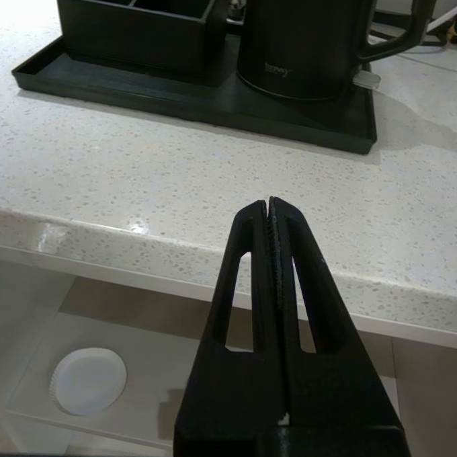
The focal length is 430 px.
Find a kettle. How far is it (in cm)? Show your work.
Position in the image: (307, 49)
Opposite edges: (240, 44), (417, 44)
Apparent size = 417 - 240 = 177 px
True size ~ 17.8 cm
Distance from the camera = focal length * true size / apparent size = 430 * 17.8 / 177 = 43.2 cm
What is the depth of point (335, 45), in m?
0.418
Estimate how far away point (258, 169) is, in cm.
36.4
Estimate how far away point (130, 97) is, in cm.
40.2
